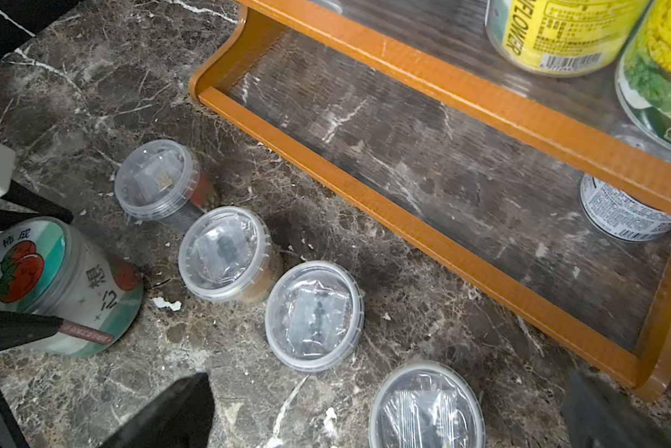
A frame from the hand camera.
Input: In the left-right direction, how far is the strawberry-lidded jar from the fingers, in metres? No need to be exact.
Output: 0.24 left
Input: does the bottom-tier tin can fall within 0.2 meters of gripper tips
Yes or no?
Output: no
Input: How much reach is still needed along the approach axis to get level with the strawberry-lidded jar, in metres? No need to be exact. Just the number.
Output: 0.14
